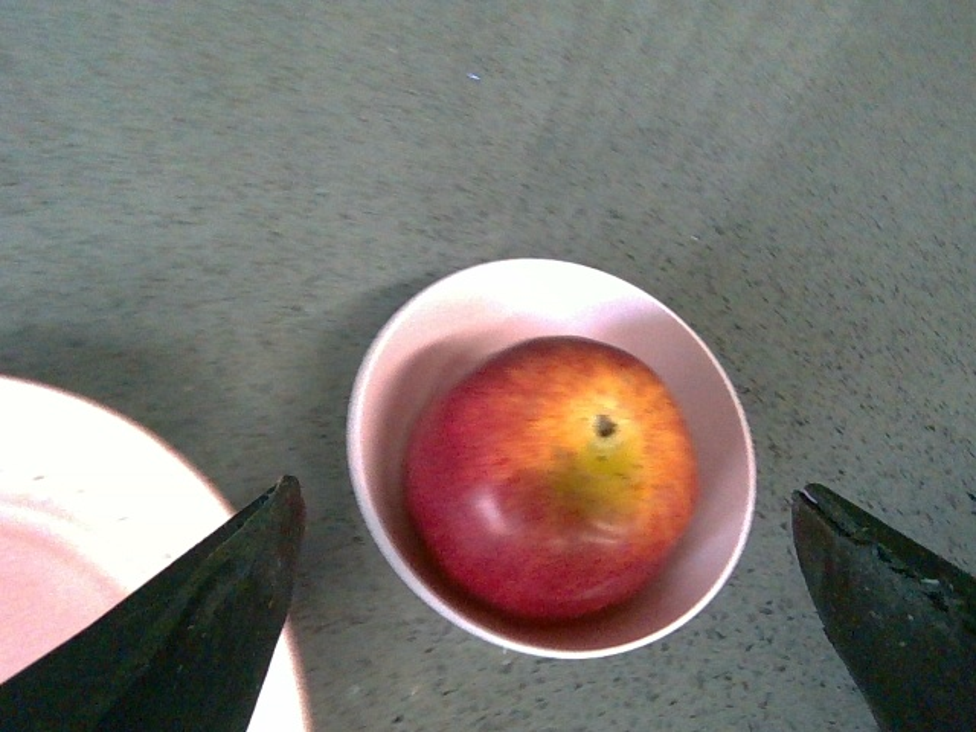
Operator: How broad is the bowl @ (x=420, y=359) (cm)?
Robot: 11.5 cm.
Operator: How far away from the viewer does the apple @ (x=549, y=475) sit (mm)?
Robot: 139 mm.
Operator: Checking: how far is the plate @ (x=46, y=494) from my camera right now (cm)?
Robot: 17.2 cm.
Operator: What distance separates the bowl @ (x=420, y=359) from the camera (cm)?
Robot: 18.7 cm.
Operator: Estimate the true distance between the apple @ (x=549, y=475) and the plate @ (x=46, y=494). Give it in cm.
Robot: 14.5 cm.
